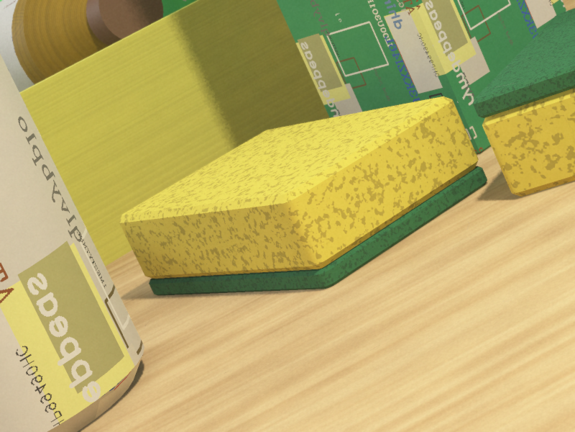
From the camera's point of view, is the sponge at 305,201 or point 164,140 farther away? Point 164,140.
Is point 254,47 in excess of 110cm from the lens? Write 1 for yes and 0 for no. 0
What distance separates point 524,244 from the camera? No need to be exact. About 45cm.
How far back is point 374,155 relative to point 413,351, as seen by the camera? No need to be exact. About 10cm.
how far away is point 26,52 from the camera in this shot
No need to be exact. About 75cm.
